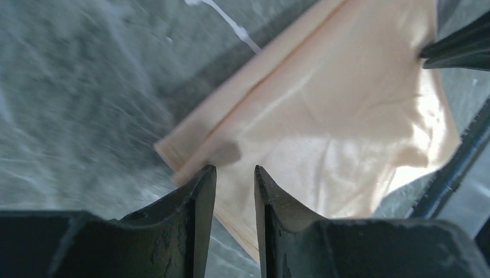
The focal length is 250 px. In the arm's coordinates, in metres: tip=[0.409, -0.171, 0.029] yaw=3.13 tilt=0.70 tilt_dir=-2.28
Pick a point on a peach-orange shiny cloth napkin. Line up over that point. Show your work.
Peach-orange shiny cloth napkin: at (329, 113)
Going straight down, the gripper lands at: (222, 158)
Gap right in the image ~ 0.095 m
Gap up in the image ~ 0.019 m
Image right, in the arm's axes = (cos(yaw), sin(yaw)) = (cos(3.13), sin(3.13)) = (-1.000, 0.012)
Image up, in the arm's axes = (-sin(yaw), cos(yaw)) = (-0.012, -1.000)
Move = gap right * image right + gap up * image up = 0.095 * (-1.000, 0.012) + 0.019 * (-0.012, -1.000) = (-0.095, -0.018) m
Target = tip + move = (0.409, -0.171) + (-0.095, -0.018) = (0.314, -0.189) m
Length of the move = sqrt((-0.095)**2 + (-0.018)**2) = 0.097 m
Lined up before moving (within 0.02 m)? 0.097 >= 0.02, so no
